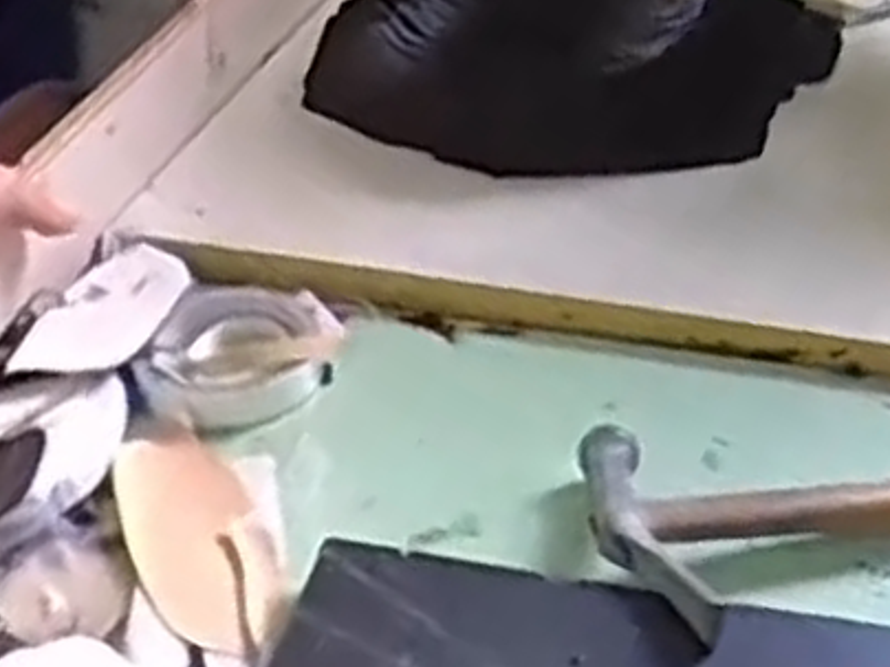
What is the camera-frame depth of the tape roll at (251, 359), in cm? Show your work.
Edges: (131, 361), (330, 361)
True size across the view ≈ 10.6 cm
Apparent size = 330 − 131 = 199 px
Focal length ≈ 1470 px
Distance from the camera = focal length × true size / apparent size = 1470 × 10.6 / 199 = 78.3 cm
